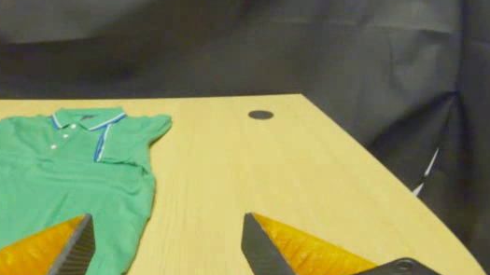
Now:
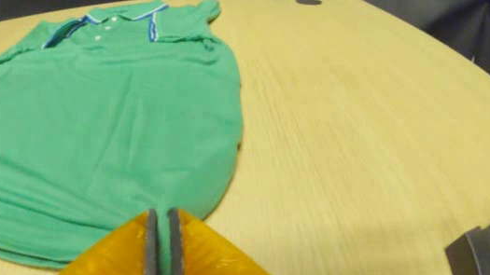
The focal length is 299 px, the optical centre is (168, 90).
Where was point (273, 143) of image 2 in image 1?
out of view
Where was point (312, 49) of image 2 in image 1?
[234, 179]
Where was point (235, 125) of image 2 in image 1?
[127, 256]
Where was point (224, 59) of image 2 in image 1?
[144, 191]
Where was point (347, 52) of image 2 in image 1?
[268, 182]
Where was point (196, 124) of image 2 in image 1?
[100, 252]
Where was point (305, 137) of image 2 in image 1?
out of view
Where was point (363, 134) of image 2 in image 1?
out of view
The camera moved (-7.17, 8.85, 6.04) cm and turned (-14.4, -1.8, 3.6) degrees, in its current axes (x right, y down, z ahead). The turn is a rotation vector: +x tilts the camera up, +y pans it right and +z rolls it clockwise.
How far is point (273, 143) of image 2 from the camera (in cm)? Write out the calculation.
In image 1: out of view, so can't triangulate
Depth by eye ≈ 20.1 cm
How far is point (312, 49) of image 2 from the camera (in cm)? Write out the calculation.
In image 1: (234, 179)
Lens distortion: too large to triangulate
Depth by eye ≈ 33.4 cm
